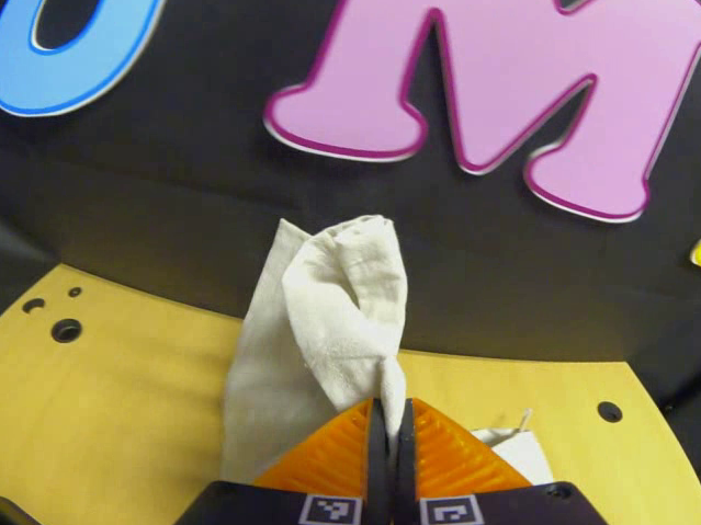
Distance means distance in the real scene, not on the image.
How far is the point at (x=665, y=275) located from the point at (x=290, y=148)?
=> I get 18.8 inches.
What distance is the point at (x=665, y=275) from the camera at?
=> 12.6 inches.
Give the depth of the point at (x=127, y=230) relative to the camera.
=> That's 14.3 inches.
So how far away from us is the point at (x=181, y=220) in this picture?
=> Close to 13.4 inches.
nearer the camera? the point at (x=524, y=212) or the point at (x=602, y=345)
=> Looks like the point at (x=524, y=212).
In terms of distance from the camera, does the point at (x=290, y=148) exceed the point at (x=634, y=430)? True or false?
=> False
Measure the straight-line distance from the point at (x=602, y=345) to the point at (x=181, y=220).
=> approx 25.2 inches
